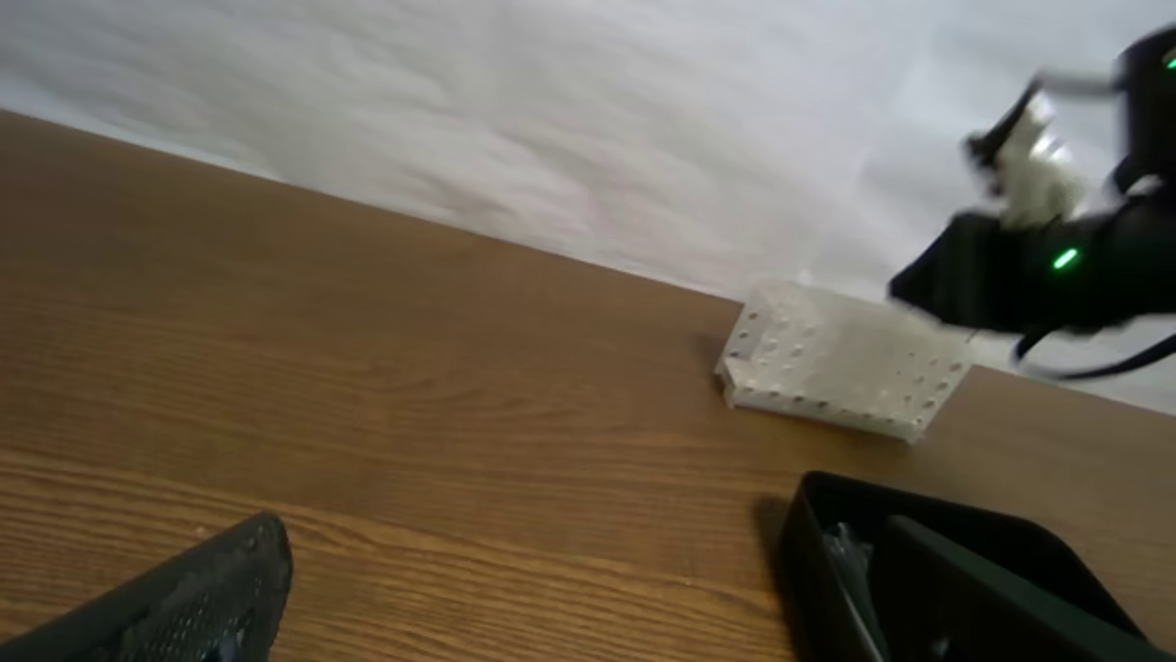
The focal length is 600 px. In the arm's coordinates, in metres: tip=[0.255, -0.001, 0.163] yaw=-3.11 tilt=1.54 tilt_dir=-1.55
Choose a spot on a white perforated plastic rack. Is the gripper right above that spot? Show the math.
White perforated plastic rack: at (835, 359)
Where the gripper would land: below the picture
Offset right in the picture ≈ 0.223 m
Offset up in the picture ≈ 0.347 m
Picture right, in the arm's axes = (cos(yaw), sin(yaw)) = (cos(-3.11), sin(-3.11)) = (-1.000, -0.032)
Picture up, in the arm's axes = (-sin(yaw), cos(yaw)) = (0.032, -1.000)
Move = offset right * picture right + offset up * picture up = 0.223 * (-1.000, -0.032) + 0.347 * (0.032, -1.000) = (-0.212, -0.354) m
Goal = tip + move = (0.255, -0.001) + (-0.212, -0.354) = (0.043, -0.355) m
Distance to move = sqrt((-0.212)^2 + (-0.354)^2) = 0.413 m
Lined up (within 0.02 m)? 0.413 >= 0.02, so no
